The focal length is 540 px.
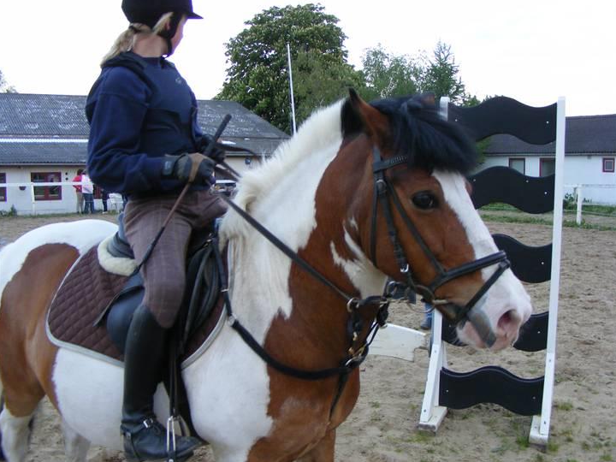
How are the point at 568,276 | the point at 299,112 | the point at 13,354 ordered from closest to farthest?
1. the point at 13,354
2. the point at 568,276
3. the point at 299,112

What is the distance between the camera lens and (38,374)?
2.97 metres

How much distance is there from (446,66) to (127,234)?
38690 millimetres

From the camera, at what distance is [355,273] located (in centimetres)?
222

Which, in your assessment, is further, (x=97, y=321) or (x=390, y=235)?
(x=97, y=321)

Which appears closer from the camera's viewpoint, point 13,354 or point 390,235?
point 390,235

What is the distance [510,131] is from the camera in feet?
14.3

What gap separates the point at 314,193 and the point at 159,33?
3.92ft

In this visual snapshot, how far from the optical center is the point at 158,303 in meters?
2.30

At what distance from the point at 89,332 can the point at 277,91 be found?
38.2m

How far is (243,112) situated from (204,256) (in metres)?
33.9

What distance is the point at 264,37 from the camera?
1603 inches

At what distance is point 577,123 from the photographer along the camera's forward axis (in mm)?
38106

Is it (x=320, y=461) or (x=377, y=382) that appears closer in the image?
(x=320, y=461)

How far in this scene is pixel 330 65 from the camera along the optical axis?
37738mm

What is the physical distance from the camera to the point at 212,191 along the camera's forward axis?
2840 mm

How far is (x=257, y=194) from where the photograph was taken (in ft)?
8.24

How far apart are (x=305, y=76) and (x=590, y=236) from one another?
65.5ft

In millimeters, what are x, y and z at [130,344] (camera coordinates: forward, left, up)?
(2345, 774, -494)

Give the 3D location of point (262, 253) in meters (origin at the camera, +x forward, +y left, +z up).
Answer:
(2.41, 0.21, -0.10)

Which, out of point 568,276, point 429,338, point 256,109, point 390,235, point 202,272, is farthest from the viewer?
point 256,109

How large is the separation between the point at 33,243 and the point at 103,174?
51.2 inches

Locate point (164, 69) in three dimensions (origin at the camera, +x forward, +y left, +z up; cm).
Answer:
(271, 72, 81)
